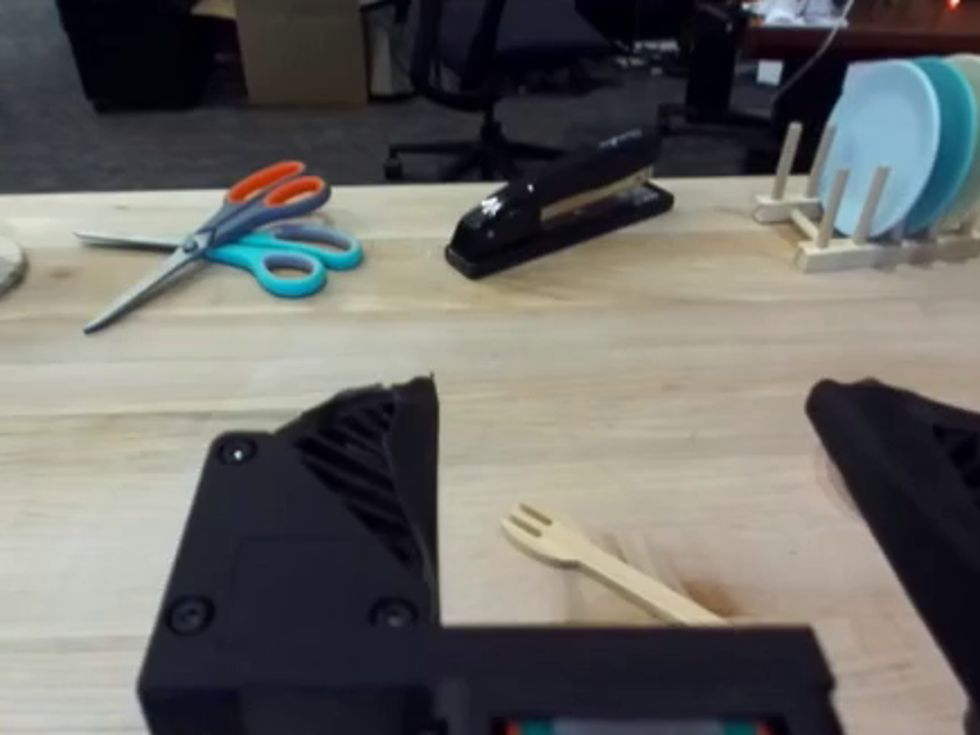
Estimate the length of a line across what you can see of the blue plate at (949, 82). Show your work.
True span: about 9.3 cm
Opposite edges: (939, 214), (948, 63)
Span in the image = sqrt((948 - 939)^2 + (214 - 63)^2) = 151 px
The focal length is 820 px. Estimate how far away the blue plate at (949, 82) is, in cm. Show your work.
Distance from the camera = focal length * true span / span in the image = 820 * 9.3 / 151 = 50.5 cm
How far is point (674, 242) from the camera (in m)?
0.579
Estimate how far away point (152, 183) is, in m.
2.583
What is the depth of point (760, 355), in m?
0.476
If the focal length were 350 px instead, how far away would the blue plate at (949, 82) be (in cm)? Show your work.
Distance from the camera = focal length * true span / span in the image = 350 * 9.3 / 151 = 21.6 cm
